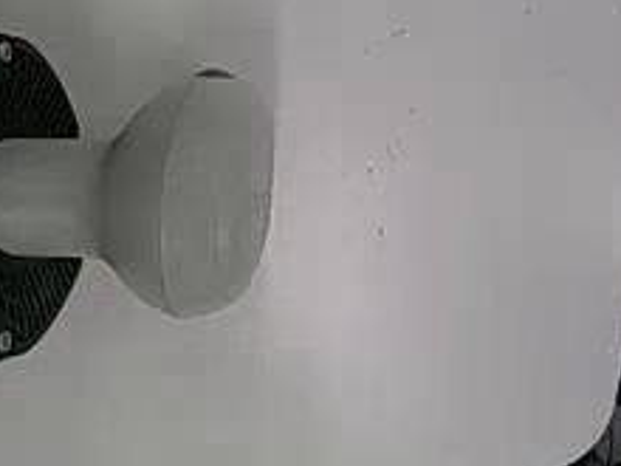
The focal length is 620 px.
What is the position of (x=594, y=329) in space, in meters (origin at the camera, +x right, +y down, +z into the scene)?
(0.177, 0.059, 0.399)

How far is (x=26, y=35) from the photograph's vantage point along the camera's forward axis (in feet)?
0.614

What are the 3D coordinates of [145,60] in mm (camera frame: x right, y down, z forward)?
(-58, -61, 209)

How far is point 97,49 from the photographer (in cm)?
20.0

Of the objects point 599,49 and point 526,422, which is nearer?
point 599,49

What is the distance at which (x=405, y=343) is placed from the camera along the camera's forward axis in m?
0.316

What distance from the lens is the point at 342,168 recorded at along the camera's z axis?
26.6 centimetres

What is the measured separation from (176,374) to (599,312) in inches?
10.87

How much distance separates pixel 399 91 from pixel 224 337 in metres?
0.130

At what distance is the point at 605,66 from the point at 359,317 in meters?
0.191

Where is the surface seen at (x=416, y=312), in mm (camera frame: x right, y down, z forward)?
(52, 39, 314)

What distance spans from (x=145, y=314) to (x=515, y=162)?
20.0 cm

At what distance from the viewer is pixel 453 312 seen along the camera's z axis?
0.328 m

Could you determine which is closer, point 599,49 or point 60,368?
point 60,368

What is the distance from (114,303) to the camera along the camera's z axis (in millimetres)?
229

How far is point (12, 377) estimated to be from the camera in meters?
0.217

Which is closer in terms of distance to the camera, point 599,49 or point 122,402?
point 122,402

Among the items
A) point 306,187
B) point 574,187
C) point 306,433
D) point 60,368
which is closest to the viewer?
point 60,368

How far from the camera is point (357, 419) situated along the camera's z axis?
31.4 cm

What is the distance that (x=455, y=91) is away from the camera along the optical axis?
0.939 feet

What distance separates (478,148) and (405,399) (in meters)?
0.135

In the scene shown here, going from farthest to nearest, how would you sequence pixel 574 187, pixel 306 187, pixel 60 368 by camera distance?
pixel 574 187 → pixel 306 187 → pixel 60 368

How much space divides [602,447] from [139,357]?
2074 mm
